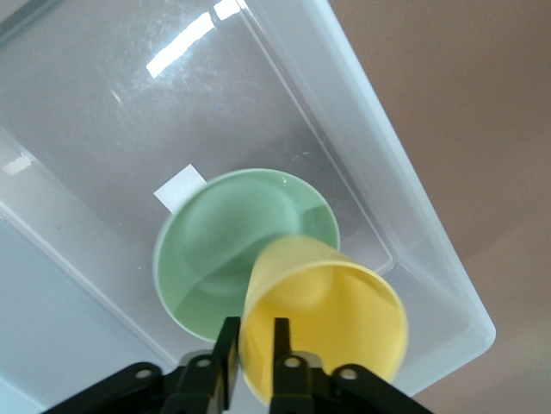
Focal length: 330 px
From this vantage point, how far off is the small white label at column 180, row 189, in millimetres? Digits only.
240
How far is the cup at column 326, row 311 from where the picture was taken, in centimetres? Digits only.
22
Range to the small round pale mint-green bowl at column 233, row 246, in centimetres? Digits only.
25
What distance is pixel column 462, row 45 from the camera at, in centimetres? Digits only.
23
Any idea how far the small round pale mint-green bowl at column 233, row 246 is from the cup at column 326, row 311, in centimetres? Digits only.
8
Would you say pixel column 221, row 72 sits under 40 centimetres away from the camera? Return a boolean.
True
